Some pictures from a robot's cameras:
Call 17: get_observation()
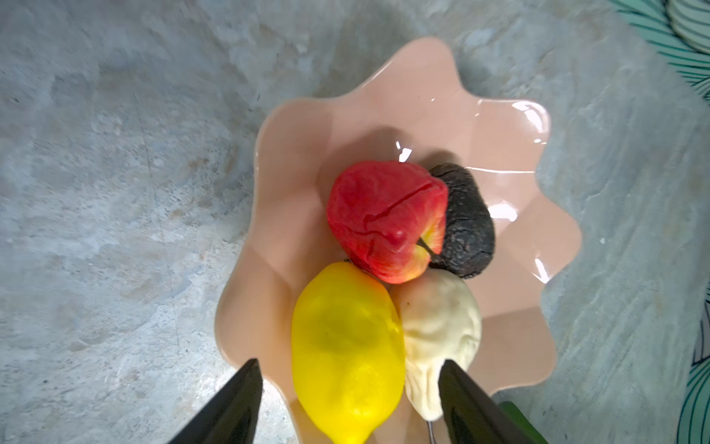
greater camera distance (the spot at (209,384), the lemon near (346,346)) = spot at (209,384)
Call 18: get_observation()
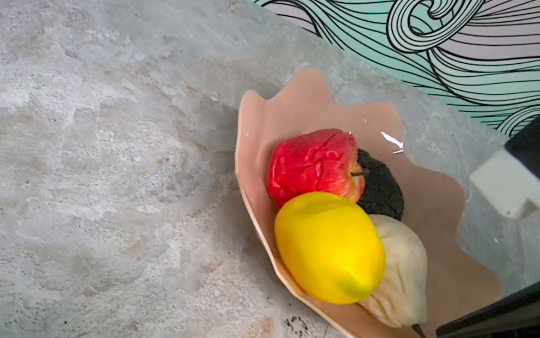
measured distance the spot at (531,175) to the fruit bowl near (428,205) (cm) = 20.7
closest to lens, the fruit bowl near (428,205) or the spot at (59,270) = spot at (59,270)
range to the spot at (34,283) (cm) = 19.1
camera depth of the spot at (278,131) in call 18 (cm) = 34.6
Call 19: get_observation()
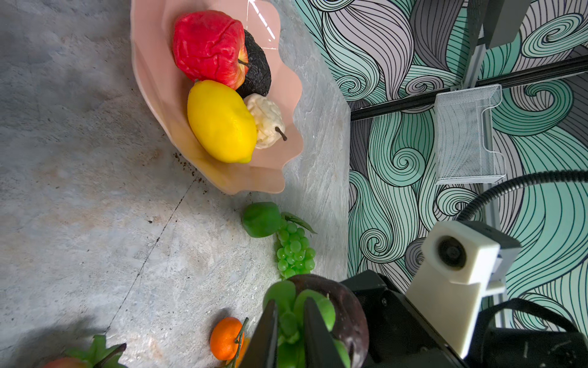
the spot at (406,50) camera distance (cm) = 61.1
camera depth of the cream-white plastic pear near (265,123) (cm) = 24.3
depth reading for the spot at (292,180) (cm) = 44.3
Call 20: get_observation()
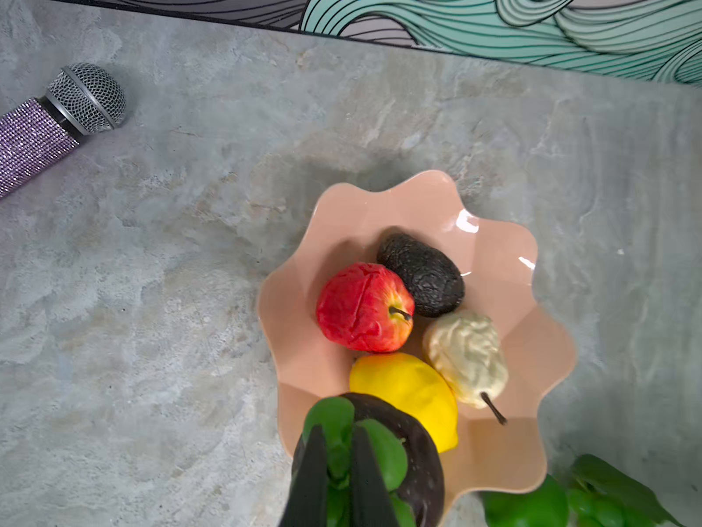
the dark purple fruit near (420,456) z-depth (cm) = 10.9
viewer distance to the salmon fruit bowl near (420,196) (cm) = 27.4
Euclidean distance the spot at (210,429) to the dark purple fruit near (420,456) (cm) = 20.1
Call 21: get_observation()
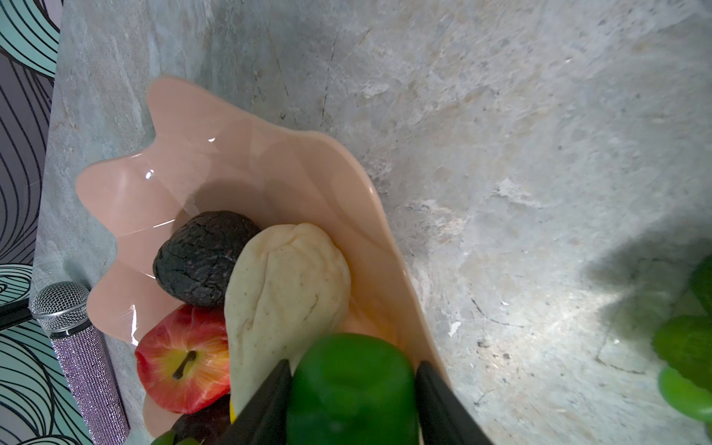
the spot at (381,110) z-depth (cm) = 14.3
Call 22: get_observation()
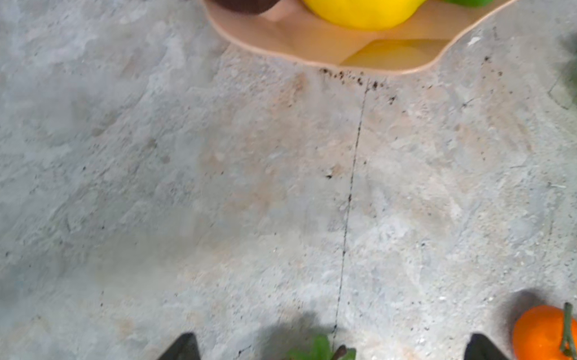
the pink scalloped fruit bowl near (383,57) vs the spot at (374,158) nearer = pink scalloped fruit bowl near (383,57)
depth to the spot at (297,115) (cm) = 26.0
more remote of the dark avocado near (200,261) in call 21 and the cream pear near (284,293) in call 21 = dark avocado
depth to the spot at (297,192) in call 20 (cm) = 30.6
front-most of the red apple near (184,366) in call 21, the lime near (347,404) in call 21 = lime
